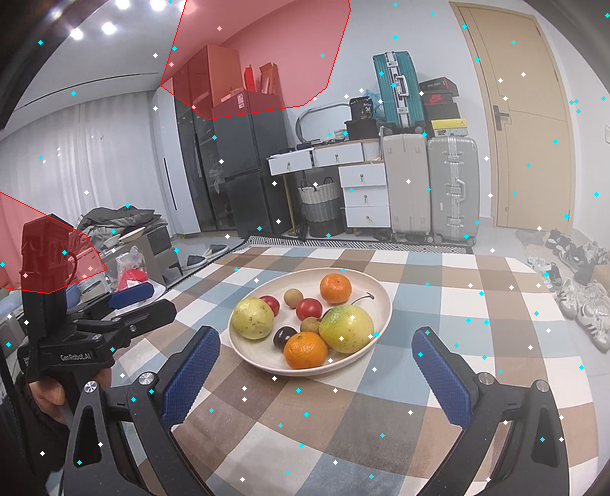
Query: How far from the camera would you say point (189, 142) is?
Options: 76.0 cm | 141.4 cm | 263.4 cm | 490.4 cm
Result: 263.4 cm
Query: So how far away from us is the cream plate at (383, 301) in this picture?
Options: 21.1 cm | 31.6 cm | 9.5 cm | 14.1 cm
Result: 31.6 cm
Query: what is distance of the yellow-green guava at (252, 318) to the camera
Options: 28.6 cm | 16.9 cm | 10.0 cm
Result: 28.6 cm
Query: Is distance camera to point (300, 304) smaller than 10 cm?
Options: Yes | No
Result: No
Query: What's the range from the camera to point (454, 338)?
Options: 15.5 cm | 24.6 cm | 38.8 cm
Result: 24.6 cm
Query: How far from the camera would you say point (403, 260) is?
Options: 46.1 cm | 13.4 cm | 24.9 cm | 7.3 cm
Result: 46.1 cm
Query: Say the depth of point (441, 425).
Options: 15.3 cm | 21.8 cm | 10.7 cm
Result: 15.3 cm
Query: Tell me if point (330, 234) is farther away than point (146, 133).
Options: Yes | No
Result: No
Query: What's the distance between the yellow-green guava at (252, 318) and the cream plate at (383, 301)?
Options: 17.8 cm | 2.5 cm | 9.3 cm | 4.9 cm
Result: 17.8 cm
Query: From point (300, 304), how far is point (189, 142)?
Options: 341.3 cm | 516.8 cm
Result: 341.3 cm
